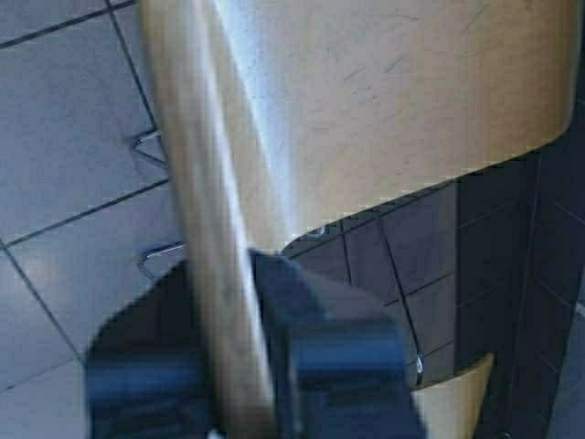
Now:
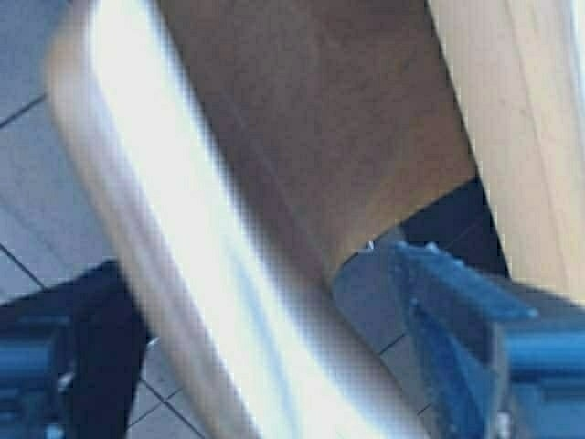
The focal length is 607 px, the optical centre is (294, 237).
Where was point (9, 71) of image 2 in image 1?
out of view
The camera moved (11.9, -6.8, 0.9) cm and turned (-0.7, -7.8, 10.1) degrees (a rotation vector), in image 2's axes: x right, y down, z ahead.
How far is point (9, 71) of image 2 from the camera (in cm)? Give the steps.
Match in image 1: out of view, so can't triangulate
Depth ≈ 73.2 cm
